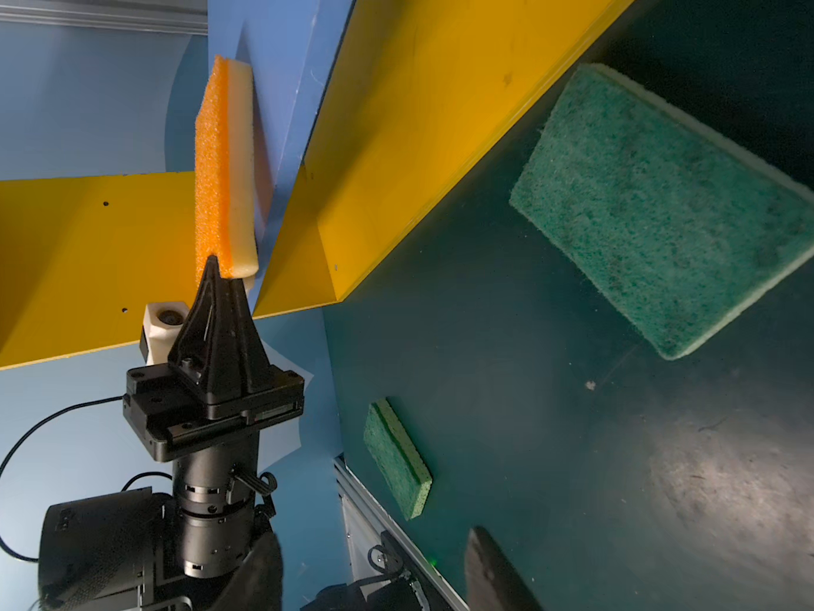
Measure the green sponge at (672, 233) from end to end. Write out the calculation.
Real size ≈ 11.4 cm
Edges: (534, 149), (766, 291)
Size in pixels = √((766 - 534)² + (291 - 149)²) = 272 px
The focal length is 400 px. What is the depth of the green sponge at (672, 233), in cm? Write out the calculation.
Distance from the camera = focal length × real size / size in pixels = 400 × 11.4 / 272 = 16.8 cm
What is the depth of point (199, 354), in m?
0.24
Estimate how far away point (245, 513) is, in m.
0.27
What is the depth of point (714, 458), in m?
0.18
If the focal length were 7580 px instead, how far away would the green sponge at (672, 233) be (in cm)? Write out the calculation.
Distance from the camera = focal length × real size / size in pixels = 7580 × 11.4 / 272 = 317.7 cm
